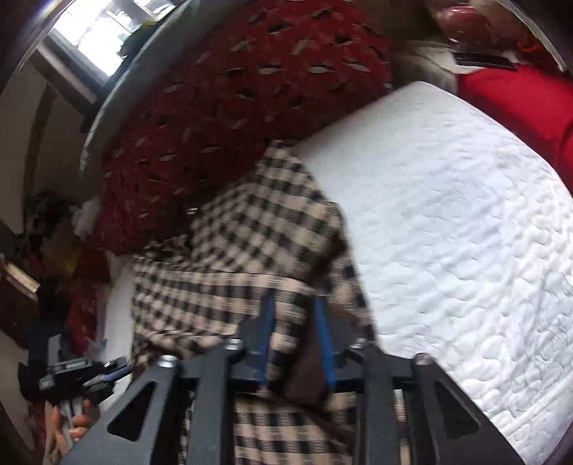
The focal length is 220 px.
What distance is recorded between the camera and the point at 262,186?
286 millimetres

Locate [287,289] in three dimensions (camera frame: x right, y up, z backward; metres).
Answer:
(-0.002, -0.038, -0.179)

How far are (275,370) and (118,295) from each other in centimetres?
62.1

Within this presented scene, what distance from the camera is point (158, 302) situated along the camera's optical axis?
318 mm

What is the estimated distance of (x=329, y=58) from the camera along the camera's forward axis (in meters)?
0.326

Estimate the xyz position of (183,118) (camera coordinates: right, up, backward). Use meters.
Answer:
(-0.233, 0.279, -0.393)

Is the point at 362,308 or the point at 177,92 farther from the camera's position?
the point at 177,92

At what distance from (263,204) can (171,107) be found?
0.354 meters

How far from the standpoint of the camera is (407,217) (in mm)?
174

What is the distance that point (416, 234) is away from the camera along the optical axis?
0.161 metres

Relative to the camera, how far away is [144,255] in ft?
1.384

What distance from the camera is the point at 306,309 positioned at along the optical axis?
167mm

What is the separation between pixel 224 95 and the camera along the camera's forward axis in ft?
1.217

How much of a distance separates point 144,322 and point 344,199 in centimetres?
37.7

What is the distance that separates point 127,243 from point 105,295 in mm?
265

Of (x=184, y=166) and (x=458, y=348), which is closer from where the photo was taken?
(x=458, y=348)

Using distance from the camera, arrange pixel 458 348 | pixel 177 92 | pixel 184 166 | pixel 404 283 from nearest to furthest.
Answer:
pixel 458 348, pixel 404 283, pixel 177 92, pixel 184 166

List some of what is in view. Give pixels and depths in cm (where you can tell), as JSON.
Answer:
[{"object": "window", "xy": [100, 32]}, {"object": "red pillow", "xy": [233, 89], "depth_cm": 36.5}]
